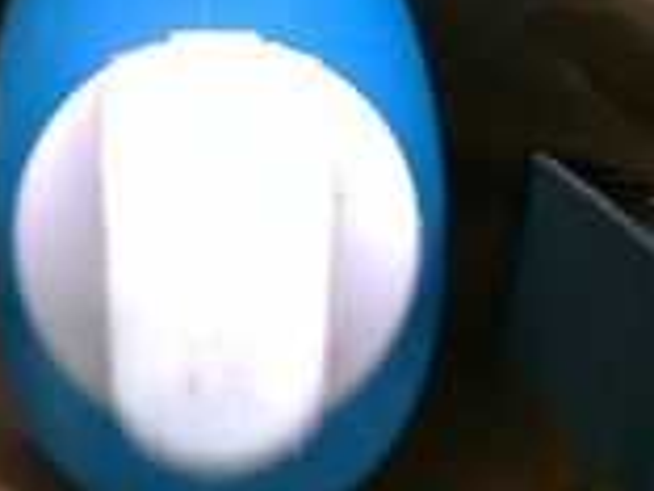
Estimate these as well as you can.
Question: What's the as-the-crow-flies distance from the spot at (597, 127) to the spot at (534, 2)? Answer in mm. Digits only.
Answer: 19

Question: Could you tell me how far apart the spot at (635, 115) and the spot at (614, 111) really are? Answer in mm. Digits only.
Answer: 9

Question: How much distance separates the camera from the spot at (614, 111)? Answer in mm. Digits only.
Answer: 118

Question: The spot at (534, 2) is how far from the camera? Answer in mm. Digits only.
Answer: 123

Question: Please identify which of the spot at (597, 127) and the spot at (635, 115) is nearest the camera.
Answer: spot at (635, 115)

